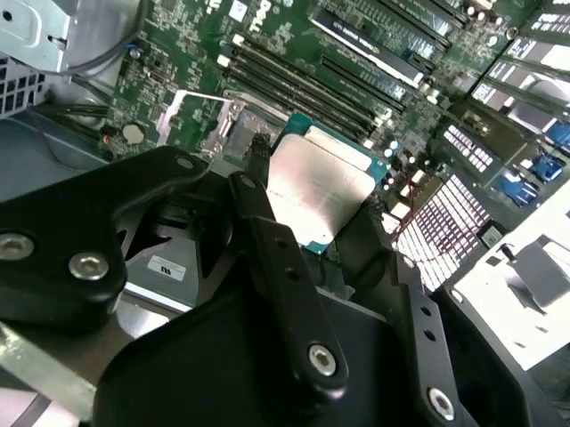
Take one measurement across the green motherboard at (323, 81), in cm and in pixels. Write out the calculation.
Physical size ≈ 32.6 cm
Endpoints: (118, 81), (476, 81)
Size in the image = 476 − 118 = 358 px
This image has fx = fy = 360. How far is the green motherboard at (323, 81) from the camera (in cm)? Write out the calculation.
Distance from the camera = focal length × physical size ÷ size in the image = 360 × 32.6 ÷ 358 = 32.8 cm
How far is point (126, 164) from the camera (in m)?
0.094
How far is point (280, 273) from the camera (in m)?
0.077
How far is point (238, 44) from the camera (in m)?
0.303
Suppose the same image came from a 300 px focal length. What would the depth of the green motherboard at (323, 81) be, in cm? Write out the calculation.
Distance from the camera = focal length × physical size ÷ size in the image = 300 × 32.6 ÷ 358 = 27.3 cm
